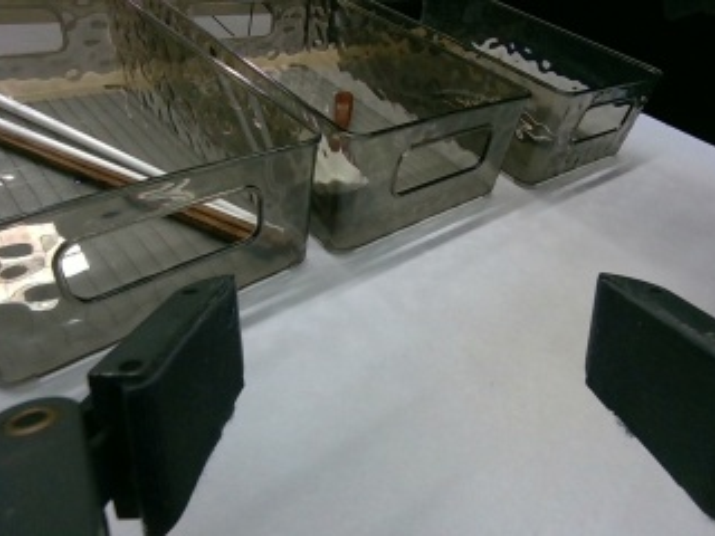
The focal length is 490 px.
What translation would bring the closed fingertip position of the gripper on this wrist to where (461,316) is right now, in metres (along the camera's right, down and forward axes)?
(0.042, 0.018, 0.145)

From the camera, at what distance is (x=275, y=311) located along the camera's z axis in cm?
24.2

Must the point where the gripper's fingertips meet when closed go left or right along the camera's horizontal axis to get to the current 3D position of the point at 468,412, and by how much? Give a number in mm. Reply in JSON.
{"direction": "right", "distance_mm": 35}

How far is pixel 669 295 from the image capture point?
8.5cm

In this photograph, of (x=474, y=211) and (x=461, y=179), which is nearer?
(x=461, y=179)

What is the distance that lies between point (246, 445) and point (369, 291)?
105 mm

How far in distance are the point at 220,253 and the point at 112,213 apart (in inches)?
2.13

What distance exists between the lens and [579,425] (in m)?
0.215

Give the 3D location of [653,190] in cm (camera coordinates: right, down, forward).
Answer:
(25.2, -6.6, 40.0)

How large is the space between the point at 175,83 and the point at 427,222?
19.2 centimetres

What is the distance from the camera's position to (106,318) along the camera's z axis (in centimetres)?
20.1

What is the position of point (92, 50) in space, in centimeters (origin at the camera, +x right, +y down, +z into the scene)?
(-20.0, -16.5, 37.3)

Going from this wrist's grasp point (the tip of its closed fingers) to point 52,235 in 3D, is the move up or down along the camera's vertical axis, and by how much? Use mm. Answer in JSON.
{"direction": "up", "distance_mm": 18}

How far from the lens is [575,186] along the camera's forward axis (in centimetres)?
38.5

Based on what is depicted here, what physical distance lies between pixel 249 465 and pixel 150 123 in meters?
0.275

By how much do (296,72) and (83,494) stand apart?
475 millimetres

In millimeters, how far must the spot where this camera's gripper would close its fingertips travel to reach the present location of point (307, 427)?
108

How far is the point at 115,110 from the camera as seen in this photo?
366 mm

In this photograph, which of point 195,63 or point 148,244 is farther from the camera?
point 195,63

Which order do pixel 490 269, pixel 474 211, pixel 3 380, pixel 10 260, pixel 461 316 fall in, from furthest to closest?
1. pixel 474 211
2. pixel 490 269
3. pixel 461 316
4. pixel 3 380
5. pixel 10 260

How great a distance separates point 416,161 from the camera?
37.2cm

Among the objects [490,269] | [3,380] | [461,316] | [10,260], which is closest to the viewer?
[10,260]

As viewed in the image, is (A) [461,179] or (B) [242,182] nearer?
(B) [242,182]

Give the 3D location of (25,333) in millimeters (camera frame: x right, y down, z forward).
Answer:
(-121, 24, 181)

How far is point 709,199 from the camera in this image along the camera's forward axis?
40.1cm

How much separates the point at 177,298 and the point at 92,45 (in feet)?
1.219

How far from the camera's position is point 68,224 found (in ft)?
0.547
